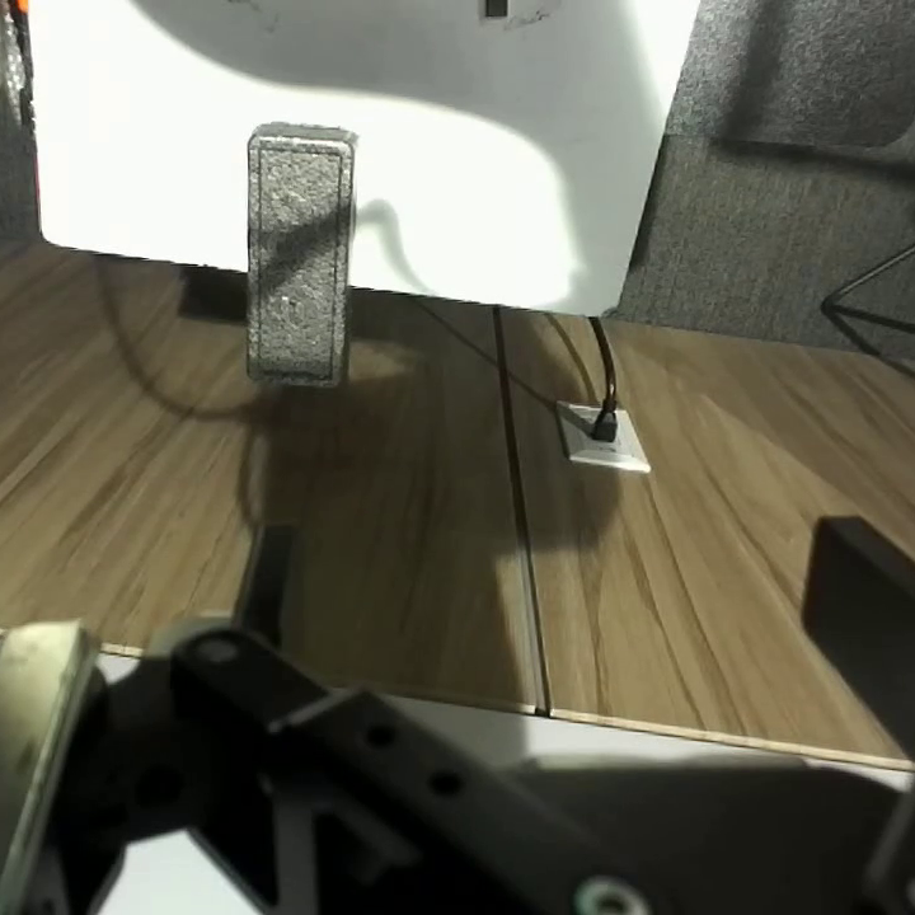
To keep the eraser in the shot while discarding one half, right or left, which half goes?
Right.
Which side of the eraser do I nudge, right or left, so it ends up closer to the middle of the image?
Left.
